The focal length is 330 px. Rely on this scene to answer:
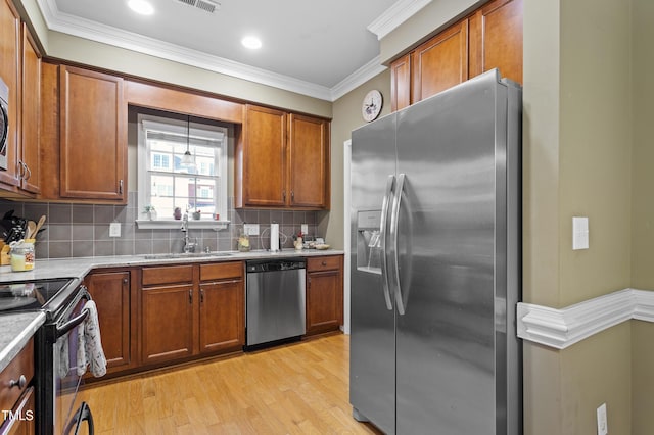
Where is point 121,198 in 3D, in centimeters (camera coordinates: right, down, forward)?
(-183, -17, 292)

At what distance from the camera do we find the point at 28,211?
9.12 ft

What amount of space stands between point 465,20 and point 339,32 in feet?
3.66

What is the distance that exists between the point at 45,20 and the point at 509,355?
377 cm

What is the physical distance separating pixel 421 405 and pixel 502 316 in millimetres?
652

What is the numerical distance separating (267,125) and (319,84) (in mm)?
845

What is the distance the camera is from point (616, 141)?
155 centimetres

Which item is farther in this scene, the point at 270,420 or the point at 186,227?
the point at 186,227

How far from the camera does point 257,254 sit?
344 centimetres

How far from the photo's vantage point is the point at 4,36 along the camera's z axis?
1.86 m

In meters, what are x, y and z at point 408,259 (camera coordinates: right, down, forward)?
(0.42, 0.22, 1.69)

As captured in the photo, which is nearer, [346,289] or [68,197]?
[68,197]

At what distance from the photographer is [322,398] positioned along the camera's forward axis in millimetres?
2377

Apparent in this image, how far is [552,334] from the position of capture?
4.13 feet

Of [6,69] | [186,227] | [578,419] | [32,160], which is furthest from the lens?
[186,227]

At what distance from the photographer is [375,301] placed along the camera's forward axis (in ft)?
6.35

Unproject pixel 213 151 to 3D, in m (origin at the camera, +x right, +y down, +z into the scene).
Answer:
(-1.29, -0.75, 3.74)

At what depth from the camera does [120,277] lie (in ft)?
8.65

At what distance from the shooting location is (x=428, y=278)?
1594mm

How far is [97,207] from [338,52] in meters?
2.72

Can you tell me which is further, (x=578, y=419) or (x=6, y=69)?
(x=6, y=69)

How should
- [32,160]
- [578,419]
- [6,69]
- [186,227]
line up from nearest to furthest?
[578,419] → [6,69] → [32,160] → [186,227]

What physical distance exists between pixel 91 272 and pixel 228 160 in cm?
179
